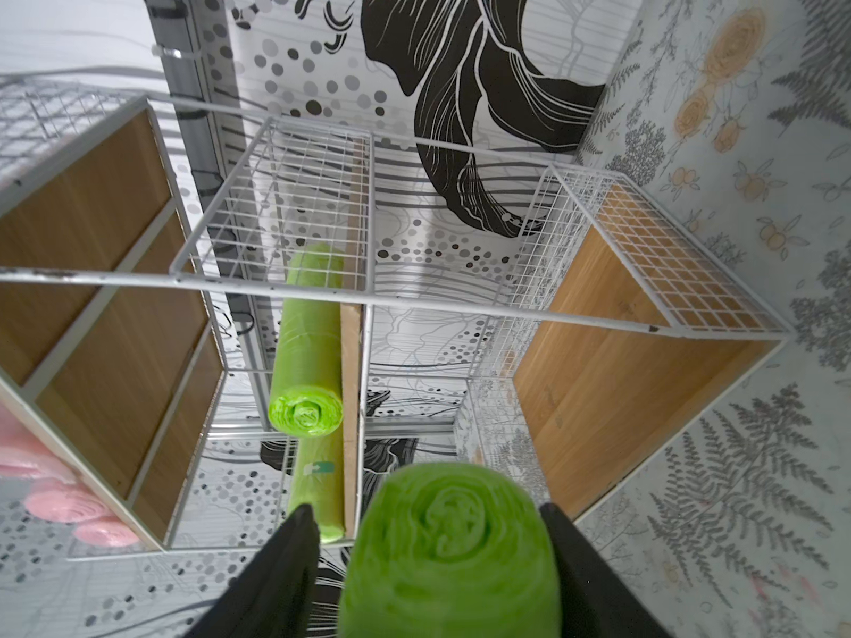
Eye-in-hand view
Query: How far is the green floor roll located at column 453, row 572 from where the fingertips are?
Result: 0.026 meters
